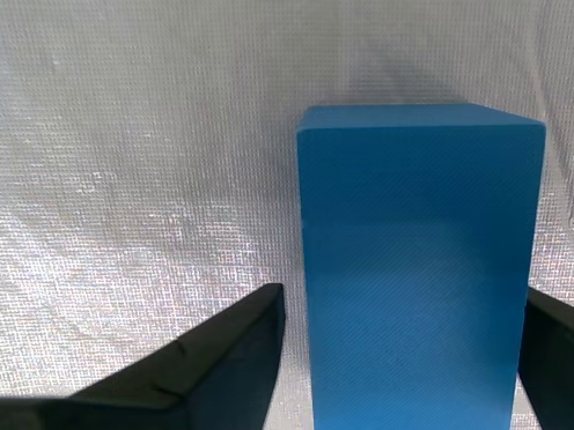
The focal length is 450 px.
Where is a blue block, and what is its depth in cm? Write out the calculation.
Location: (417, 305)
Opposite edges: (307, 304), (526, 300)
Size in the image = √((526 − 307)² + (304 − 300)²) = 219 px
Real size ≈ 4.0 cm
Depth = focal length × real size / size in the image = 450 × 4.0 / 219 = 8.2 cm
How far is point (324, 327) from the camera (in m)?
0.083
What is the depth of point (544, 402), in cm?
8.7
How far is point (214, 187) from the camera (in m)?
0.113
